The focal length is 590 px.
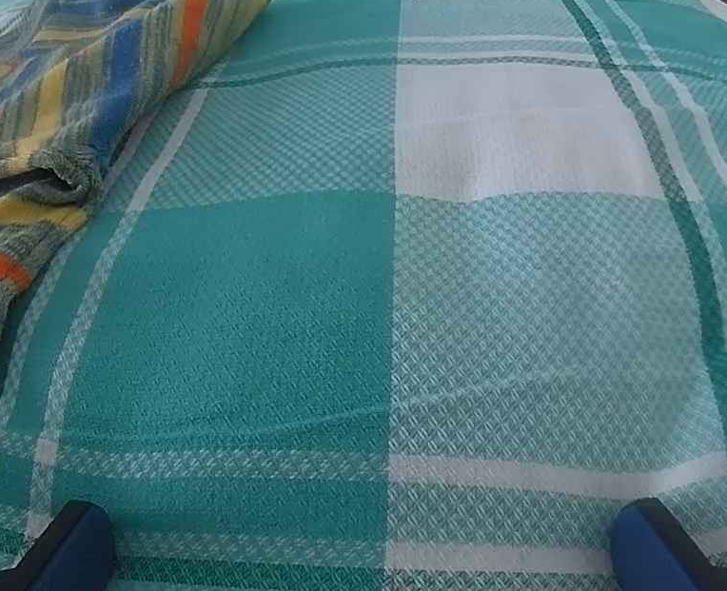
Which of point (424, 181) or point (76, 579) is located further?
point (424, 181)

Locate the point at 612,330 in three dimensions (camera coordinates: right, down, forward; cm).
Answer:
(5.1, 0.7, 11.1)

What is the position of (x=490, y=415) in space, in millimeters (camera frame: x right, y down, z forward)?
(23, 21, 101)

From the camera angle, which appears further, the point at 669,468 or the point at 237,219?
the point at 237,219

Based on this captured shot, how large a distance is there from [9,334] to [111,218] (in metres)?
0.044

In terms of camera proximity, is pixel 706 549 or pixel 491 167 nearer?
pixel 706 549

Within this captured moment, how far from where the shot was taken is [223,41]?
20.7 centimetres

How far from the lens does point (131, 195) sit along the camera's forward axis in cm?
15.6

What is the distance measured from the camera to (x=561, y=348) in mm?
109

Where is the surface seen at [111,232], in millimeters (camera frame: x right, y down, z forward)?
(-67, -17, 145)

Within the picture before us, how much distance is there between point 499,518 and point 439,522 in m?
0.010

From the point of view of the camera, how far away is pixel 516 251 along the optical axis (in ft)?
0.414

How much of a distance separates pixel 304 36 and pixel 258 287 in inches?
5.37

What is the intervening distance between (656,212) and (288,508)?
0.110 m

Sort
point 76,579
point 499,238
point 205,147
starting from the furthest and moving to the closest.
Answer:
1. point 205,147
2. point 499,238
3. point 76,579

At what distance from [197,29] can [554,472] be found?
0.190m

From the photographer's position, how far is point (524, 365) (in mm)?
108

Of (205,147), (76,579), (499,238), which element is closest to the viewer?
(76,579)

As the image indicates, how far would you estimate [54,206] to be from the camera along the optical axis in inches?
5.87

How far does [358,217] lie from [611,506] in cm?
8.6

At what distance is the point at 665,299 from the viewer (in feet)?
0.377

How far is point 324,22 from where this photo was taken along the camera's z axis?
22.7 centimetres

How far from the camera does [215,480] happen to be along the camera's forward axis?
0.097 m
